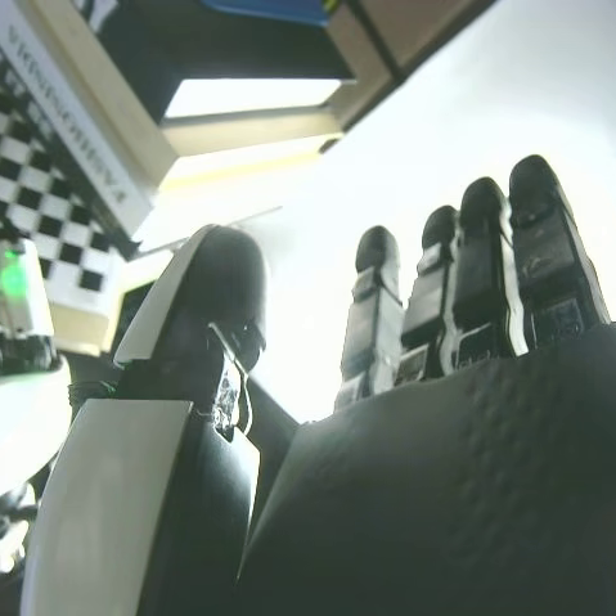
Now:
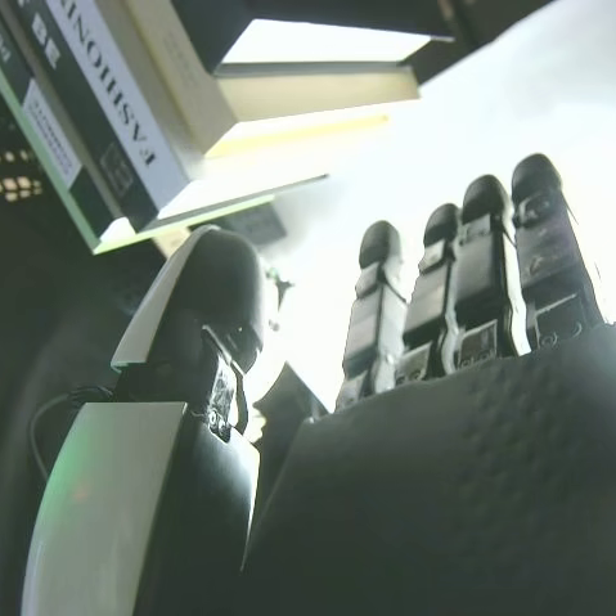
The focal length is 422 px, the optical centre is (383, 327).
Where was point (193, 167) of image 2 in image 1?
[152, 198]
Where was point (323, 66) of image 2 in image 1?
[251, 113]
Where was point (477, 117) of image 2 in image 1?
[406, 145]
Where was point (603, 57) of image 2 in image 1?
[497, 81]
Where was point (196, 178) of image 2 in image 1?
[155, 206]
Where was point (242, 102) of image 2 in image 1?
[183, 144]
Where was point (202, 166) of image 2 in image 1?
[158, 197]
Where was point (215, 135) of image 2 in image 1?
[167, 171]
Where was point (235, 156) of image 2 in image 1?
[187, 188]
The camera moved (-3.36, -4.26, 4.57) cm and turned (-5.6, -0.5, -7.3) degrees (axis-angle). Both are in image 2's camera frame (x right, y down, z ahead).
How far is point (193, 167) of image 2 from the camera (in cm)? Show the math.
Same point in image 1: (152, 198)
Lens distortion: small
Without the rotation = (152, 198) rotated by (5.6, 0.5, 7.3) degrees = (169, 123)
Disparity in y = 123 - 167 = -44 px
Pixels from centre = 123 - 327 = -204 px
Depth = (focal length * move down - pixels from centre * move ahead) / disparity = (422 * (-4.26) - (-204) * 4.57) / (-44) = (-1797.72 - (-932.28)) / (-44) = -865.44 / (-44) = 19.7 cm
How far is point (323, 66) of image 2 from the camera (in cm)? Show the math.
Same point in image 1: (251, 113)
Lens distortion: small
Without the rotation = (251, 113) rotated by (5.6, 0.5, 7.3) degrees = (280, 43)
Disparity in x = 280 - 323 = -43 px
Pixels from centre = 280 - 383 = -103 px
Depth = (focal length * move right - pixels from centre * move ahead) / disparity = (422 * (-3.36) - (-103) * 4.57) / (-43) = (-1417.92 - (-470.71)) / (-43) = -947.21 / (-43) = 22.0 cm
